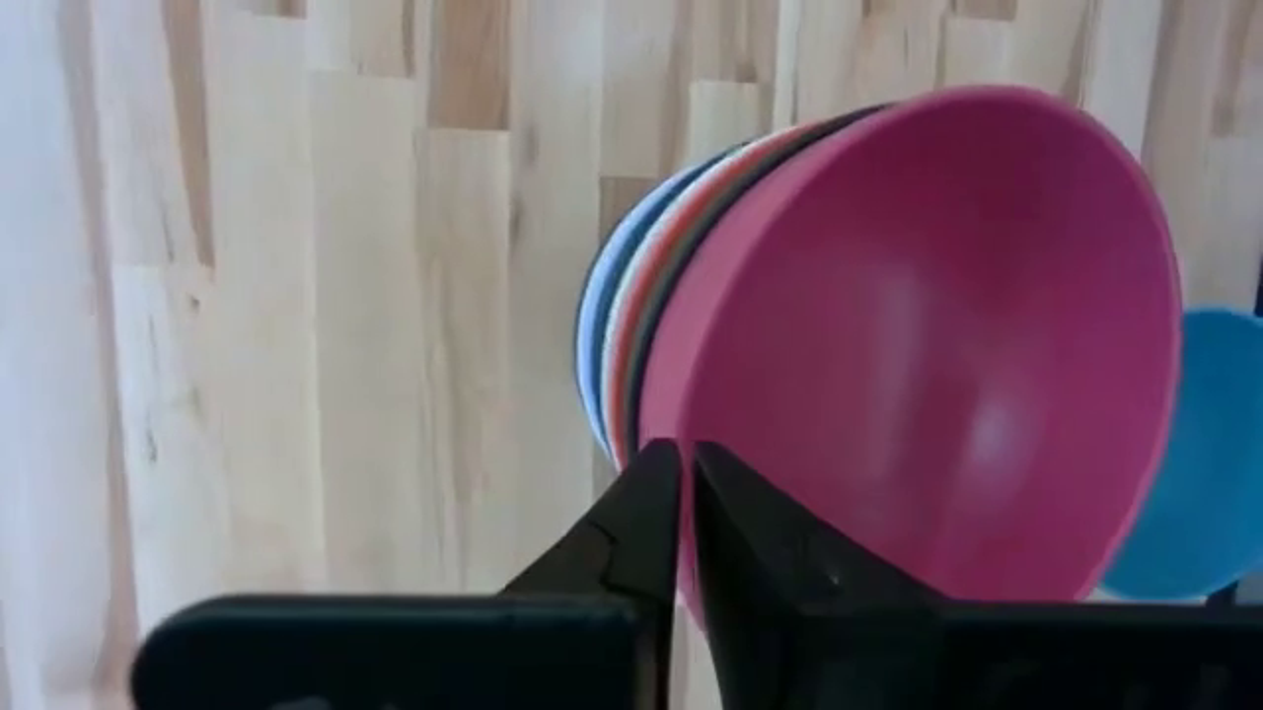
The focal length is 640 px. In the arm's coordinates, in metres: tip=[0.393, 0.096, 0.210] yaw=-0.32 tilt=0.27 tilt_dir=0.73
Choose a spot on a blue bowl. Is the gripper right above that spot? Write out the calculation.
Blue bowl: at (1190, 551)
Where the gripper would land: (597, 348)
Gap right in the image ≈ 0.333 m
Gap up in the image ≈ -0.119 m
Image right, in the arm's axes = (cos(yaw), sin(yaw)) = (cos(-0.32), sin(-0.32)) = (0.949, -0.315)
Image up, in the arm's axes = (-sin(yaw), cos(yaw)) = (0.315, 0.949)
Move = gap right × image right + gap up × image up = 0.333 × (0.949, -0.315) + (-0.119) × (0.315, 0.949) = (0.279, -0.218) m
Goal = tip + move = (0.393, 0.096) + (0.279, -0.218) = (0.672, -0.122) m
Length of the move = √(0.279² + (-0.218)²) = 0.354 m
Lined up (within 0.02 m)? 0.354 ≥ 0.02, so no
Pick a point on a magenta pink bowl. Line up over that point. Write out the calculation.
Magenta pink bowl: at (918, 334)
Where the gripper would land: (597, 348)
Gap right in the image ≈ 0.080 m
Gap up in the image ≈ 0.018 m
Image right, in the arm's axes = (cos(yaw), sin(yaw)) = (cos(-0.32), sin(-0.32)) = (0.949, -0.315)
Image up, in the arm's axes = (-sin(yaw), cos(yaw)) = (0.315, 0.949)
Move = gap right × image right + gap up × image up = 0.080 × (0.949, -0.315) + 0.018 × (0.315, 0.949) = (0.082, -0.008) m
Goal = tip + move = (0.393, 0.096) + (0.082, -0.008) = (0.475, 0.088) m
Length of the move = √(0.082² + (-0.008)²) = 0.082 m
Lined up already (within 0.02 m)? 0.082 ≥ 0.02, so no
